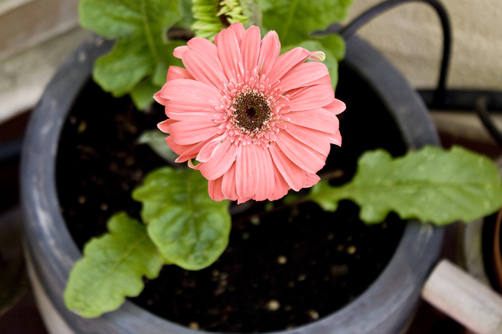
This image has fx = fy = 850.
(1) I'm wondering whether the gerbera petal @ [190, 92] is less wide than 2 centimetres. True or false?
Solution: True.
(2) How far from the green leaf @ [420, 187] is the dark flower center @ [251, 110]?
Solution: 16.0 centimetres.
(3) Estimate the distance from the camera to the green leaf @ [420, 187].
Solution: 53.7 centimetres.
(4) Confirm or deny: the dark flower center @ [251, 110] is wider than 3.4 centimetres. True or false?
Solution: False.
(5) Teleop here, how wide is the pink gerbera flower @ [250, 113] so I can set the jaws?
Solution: 8.9 centimetres.
